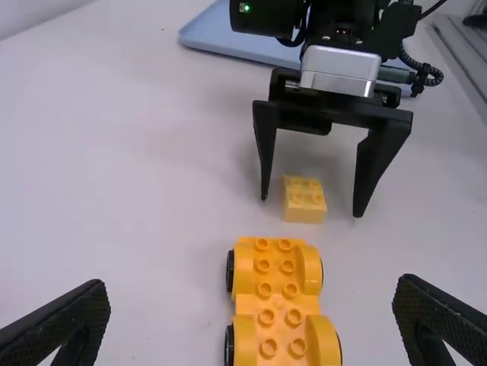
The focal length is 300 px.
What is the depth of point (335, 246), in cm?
23.7
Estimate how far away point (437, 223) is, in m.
0.271
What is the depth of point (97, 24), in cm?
47.6
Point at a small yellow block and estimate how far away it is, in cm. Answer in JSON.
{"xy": [305, 202], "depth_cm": 24.0}
